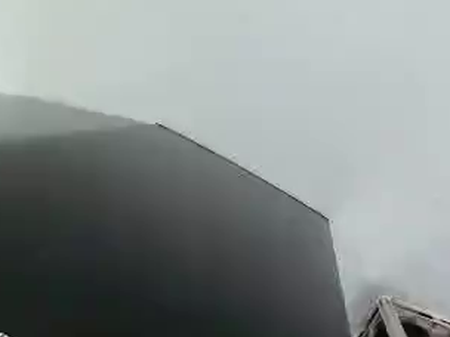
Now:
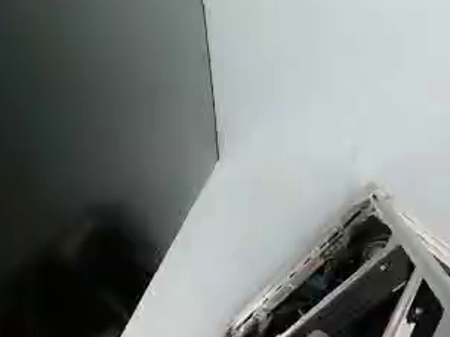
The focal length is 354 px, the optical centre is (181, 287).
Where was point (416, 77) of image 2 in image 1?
[385, 196]
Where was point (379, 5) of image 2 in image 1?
[331, 155]
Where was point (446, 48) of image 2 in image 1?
[402, 168]
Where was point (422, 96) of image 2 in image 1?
[397, 208]
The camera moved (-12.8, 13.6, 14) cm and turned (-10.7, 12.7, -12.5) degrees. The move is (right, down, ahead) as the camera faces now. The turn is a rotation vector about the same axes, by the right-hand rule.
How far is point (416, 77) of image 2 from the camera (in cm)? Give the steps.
Match in image 1: (385, 196)
Lens distortion: too large to triangulate
Estimated depth ≈ 65.4 cm
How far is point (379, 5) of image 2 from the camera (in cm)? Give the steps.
Match in image 1: (331, 155)
Lens distortion: too large to triangulate
Estimated depth ≈ 61.2 cm
